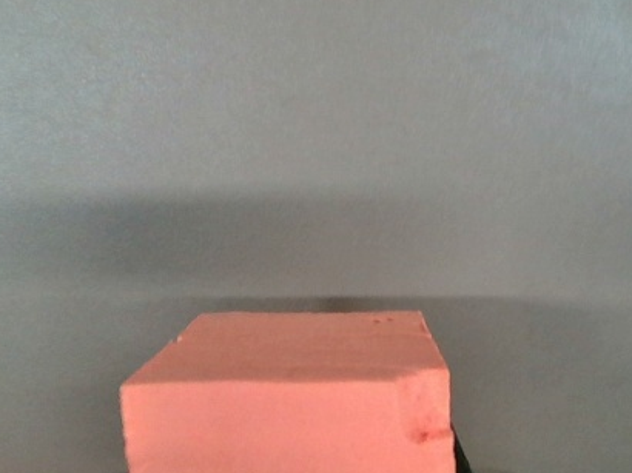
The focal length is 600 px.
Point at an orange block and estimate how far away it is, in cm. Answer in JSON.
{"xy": [292, 441], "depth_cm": 11.2}
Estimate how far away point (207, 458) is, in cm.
11.4
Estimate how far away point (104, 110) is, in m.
0.214
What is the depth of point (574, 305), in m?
0.204
